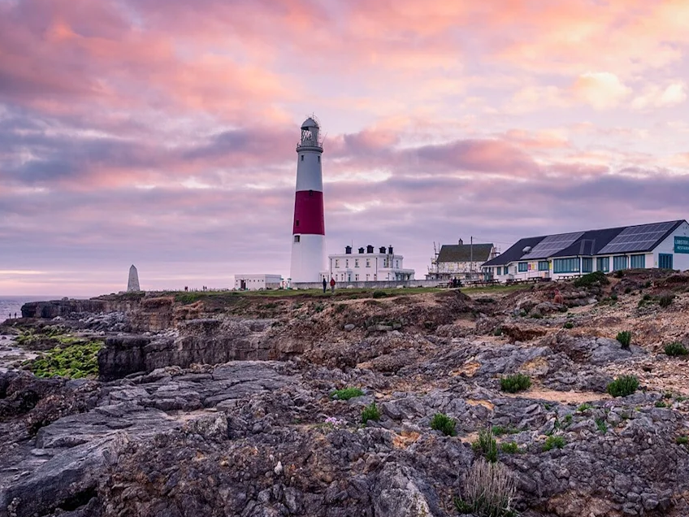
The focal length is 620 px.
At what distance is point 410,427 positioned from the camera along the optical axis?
1337cm

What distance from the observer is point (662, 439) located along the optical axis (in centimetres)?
1177

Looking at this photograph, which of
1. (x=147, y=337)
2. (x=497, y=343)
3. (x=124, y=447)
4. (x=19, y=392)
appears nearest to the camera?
(x=124, y=447)

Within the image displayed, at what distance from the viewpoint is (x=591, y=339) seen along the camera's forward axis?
23665 millimetres

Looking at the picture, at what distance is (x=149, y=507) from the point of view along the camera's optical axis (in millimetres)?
10728

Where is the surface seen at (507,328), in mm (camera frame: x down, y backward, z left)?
(3482, -30485, -8081)

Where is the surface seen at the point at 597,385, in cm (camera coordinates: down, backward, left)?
(366, -1767, -728)

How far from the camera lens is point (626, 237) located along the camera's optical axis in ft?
208

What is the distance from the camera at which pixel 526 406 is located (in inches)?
596

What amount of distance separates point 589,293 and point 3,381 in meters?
36.9

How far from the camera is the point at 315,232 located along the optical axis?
68.1m

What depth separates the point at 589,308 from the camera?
38.3 m

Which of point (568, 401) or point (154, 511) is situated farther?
point (568, 401)

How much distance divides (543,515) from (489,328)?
23943 mm

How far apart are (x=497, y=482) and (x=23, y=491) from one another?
8.62 m

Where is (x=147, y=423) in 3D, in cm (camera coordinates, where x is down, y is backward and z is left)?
(394, -1506, 471)

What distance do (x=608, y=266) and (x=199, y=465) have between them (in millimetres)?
58916

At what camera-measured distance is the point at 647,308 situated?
108 feet

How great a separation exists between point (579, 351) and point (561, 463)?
12.4 metres

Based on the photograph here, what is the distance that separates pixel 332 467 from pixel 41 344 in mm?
59661

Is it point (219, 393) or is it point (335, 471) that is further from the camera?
point (219, 393)

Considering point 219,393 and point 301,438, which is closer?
point 301,438

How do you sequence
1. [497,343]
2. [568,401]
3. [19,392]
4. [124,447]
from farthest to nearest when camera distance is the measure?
[497,343] → [19,392] → [568,401] → [124,447]
